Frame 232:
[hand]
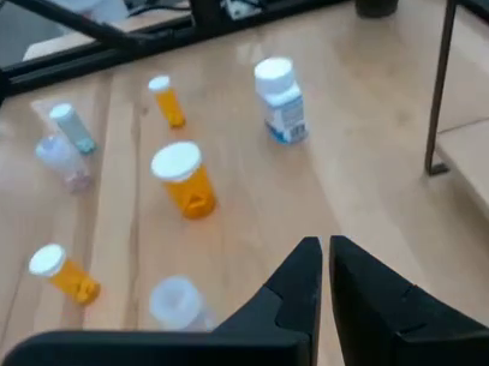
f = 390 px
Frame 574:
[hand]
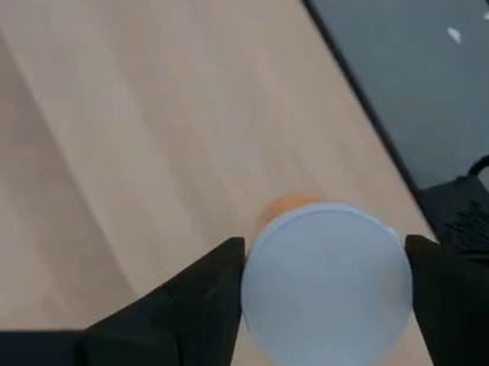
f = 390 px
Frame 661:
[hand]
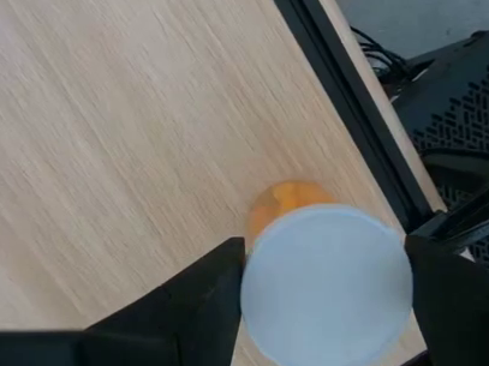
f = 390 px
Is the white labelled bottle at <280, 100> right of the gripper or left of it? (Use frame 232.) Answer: The white labelled bottle at <280, 100>? left.
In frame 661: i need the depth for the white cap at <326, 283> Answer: Its depth is about 0.10 m.
